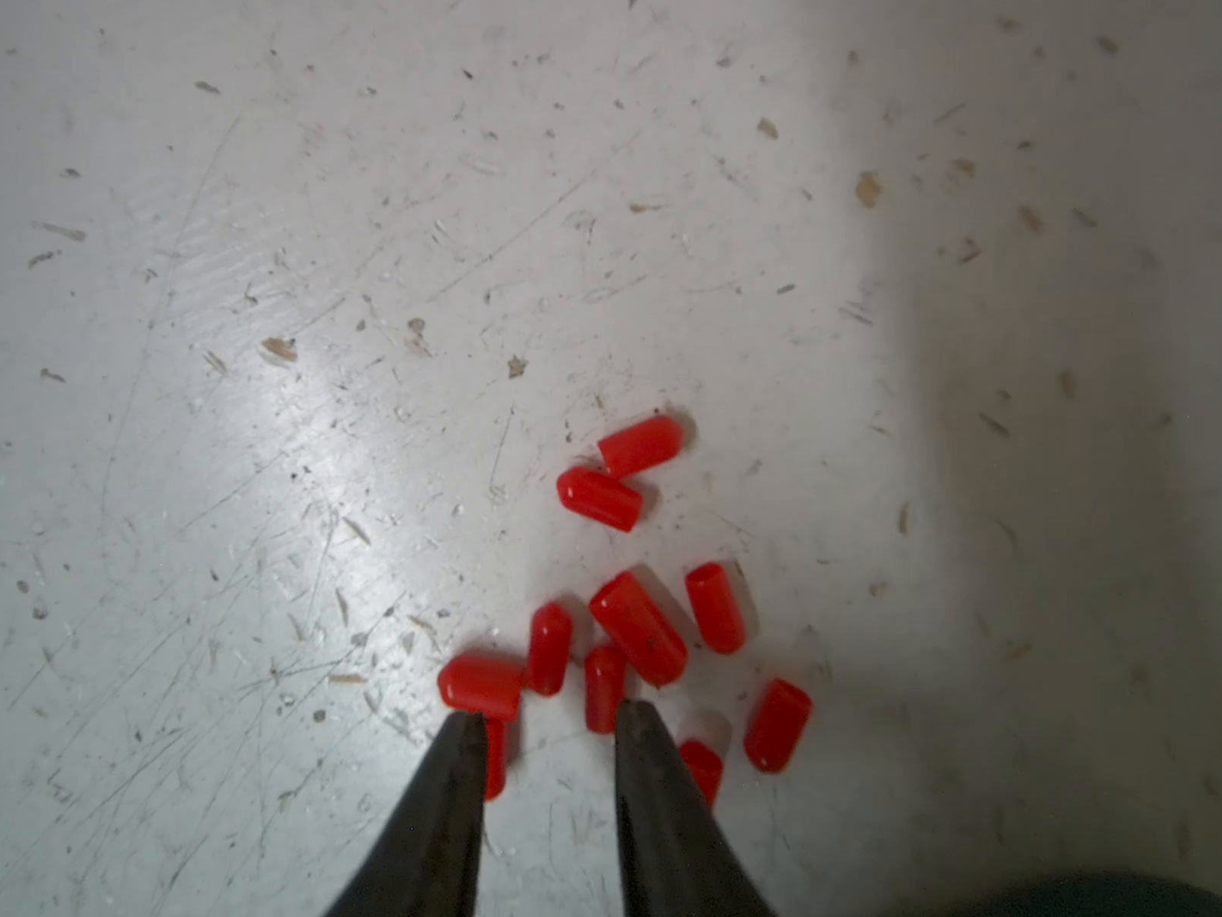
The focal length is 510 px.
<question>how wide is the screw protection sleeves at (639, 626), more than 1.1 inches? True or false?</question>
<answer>False</answer>
